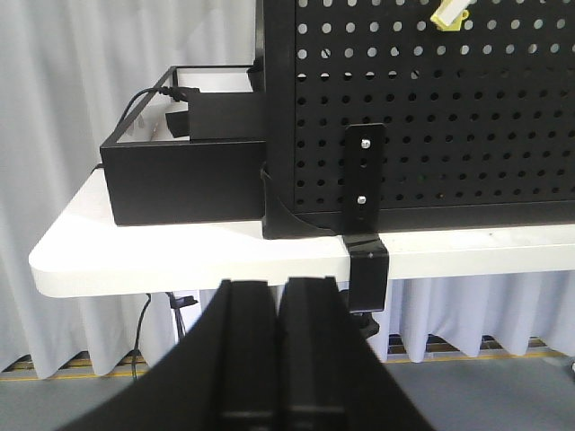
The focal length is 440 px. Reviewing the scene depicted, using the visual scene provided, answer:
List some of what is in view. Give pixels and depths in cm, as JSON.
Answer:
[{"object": "black box", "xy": [184, 162], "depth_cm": 36.2}, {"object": "yellowish switch", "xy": [449, 13], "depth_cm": 28.1}, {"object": "white table", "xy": [181, 252], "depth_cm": 35.1}, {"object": "black clamp", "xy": [364, 180], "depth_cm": 34.2}]

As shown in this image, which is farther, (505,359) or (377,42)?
(505,359)

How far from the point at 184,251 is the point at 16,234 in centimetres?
99.5

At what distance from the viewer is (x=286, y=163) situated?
0.336m

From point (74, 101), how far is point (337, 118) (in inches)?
35.80

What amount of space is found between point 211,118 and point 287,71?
0.292ft

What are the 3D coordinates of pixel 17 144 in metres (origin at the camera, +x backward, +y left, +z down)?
(-1.072, 0.623, -0.126)

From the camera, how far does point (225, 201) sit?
0.380m

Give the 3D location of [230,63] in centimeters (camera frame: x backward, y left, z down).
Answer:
(-102.1, 10.8, -30.7)

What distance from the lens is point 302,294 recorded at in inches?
4.07

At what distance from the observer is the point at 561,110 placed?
1.084 ft

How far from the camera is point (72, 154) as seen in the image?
1.079m

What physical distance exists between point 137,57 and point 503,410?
1307 millimetres

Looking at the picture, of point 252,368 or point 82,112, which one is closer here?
point 252,368

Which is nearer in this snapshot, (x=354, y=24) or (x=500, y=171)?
(x=354, y=24)

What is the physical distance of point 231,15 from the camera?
0.981 m

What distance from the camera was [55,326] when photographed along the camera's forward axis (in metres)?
1.294

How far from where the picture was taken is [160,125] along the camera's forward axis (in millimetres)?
551
